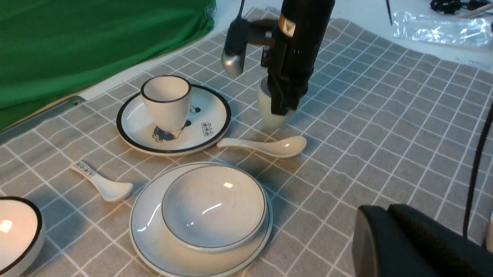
**Direction in the image for moving the plate @ (158, 142) to the cup? Answer up or down.**
up

**Is the cup too broad to fit between fingers with a 20 cm opening?**
no

